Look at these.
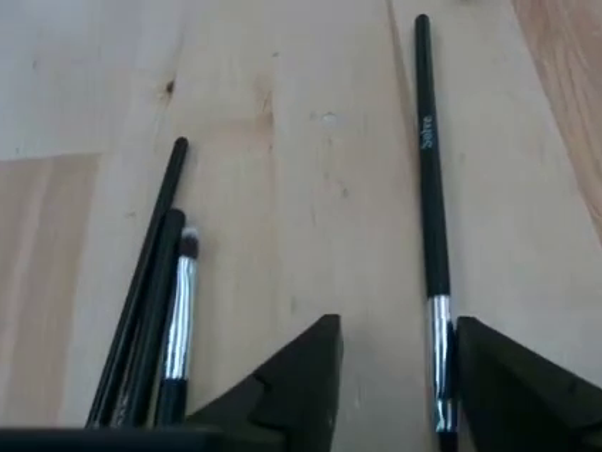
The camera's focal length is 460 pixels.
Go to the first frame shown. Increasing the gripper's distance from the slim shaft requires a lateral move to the right.
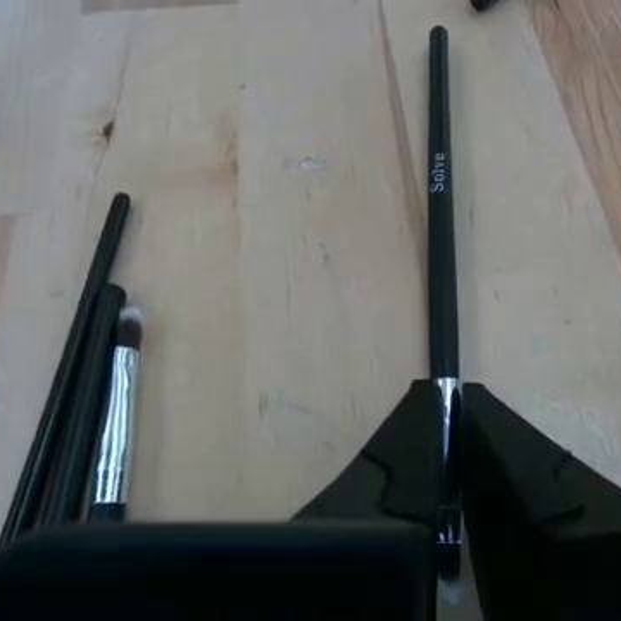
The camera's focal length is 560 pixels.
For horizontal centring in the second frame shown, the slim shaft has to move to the left.
